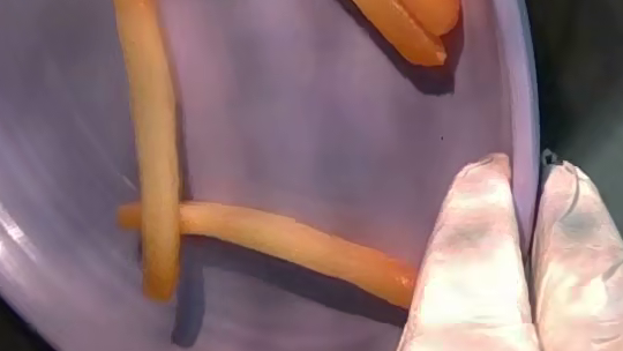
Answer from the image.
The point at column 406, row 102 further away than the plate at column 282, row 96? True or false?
False.
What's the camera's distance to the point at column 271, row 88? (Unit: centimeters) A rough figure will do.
Maybe 18 centimeters.
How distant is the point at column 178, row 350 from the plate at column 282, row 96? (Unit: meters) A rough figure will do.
Somewhere around 0.07 meters.
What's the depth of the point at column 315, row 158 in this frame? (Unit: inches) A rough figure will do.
7 inches.
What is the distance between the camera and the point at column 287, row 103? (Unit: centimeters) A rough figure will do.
I'd estimate 18 centimeters.
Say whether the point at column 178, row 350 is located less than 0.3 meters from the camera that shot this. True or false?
True.
